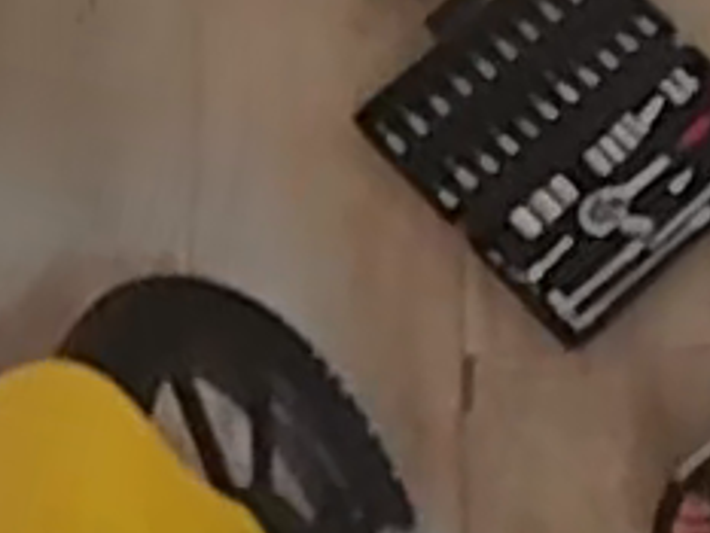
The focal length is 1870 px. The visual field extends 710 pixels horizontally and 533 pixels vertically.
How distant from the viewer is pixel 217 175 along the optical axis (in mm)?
1386

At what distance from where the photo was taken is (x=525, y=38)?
1405mm

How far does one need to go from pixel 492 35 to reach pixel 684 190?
0.624 feet

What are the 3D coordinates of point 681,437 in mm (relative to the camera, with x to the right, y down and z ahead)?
(230, 121, 1314)

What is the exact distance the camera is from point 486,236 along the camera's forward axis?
1.357 meters

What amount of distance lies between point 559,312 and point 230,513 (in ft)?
1.349

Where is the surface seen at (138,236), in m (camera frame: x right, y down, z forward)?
(-0.154, -0.023, 1.368)

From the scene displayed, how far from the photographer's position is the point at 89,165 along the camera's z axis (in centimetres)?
137.6

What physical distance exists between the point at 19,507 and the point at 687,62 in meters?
0.656

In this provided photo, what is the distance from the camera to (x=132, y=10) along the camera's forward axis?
1.431m

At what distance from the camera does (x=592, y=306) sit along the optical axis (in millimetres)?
1331

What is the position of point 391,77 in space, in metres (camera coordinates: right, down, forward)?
(0.028, -0.143, 1.415)

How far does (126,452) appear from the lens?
3.197 ft

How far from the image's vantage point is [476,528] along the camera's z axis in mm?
1315

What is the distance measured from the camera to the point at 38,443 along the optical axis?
953 millimetres
